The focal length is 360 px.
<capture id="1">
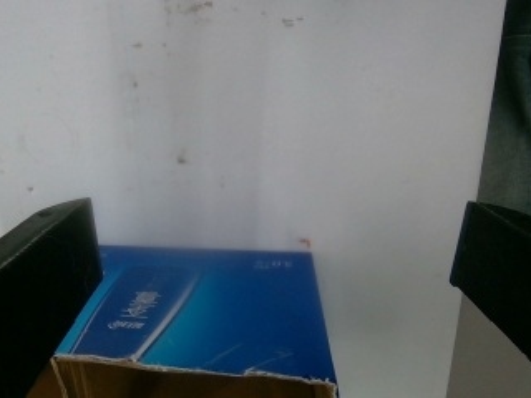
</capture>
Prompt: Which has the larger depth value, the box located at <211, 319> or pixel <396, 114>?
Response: pixel <396, 114>

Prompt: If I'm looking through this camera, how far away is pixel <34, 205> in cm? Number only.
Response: 33.8

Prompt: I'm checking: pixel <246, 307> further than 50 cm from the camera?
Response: No

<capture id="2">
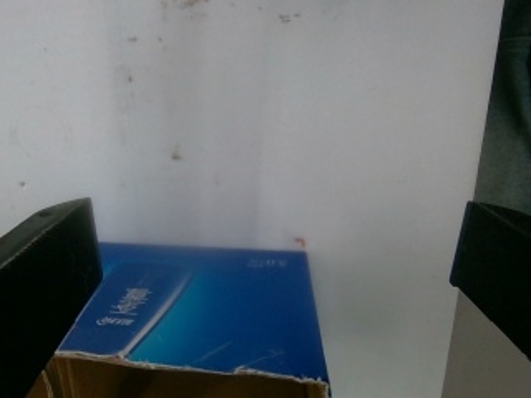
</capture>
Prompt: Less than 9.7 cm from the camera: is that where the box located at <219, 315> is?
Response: No

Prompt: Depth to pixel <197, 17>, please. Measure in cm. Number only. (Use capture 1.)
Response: 28.9

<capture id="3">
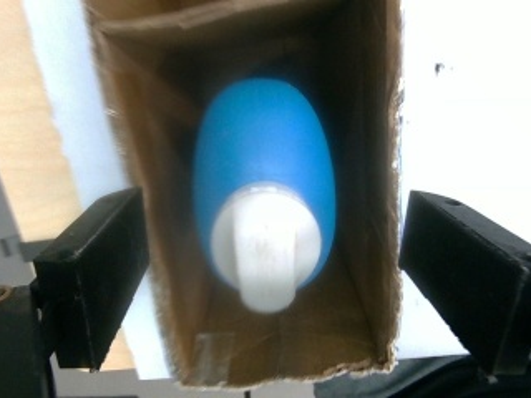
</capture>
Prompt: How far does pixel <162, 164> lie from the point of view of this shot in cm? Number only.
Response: 15.6

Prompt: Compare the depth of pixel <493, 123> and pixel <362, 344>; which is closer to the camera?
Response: pixel <362, 344>

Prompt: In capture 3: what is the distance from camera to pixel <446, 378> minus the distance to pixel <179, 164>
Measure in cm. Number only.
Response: 26.7

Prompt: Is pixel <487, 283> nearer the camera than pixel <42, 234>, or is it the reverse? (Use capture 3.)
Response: pixel <487, 283>

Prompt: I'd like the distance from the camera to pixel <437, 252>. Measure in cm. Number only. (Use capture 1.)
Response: 33.7

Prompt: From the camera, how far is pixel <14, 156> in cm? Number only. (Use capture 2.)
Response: 32.1

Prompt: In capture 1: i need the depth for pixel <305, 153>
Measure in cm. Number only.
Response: 31.7

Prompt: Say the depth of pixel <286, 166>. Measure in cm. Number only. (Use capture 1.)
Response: 32.0

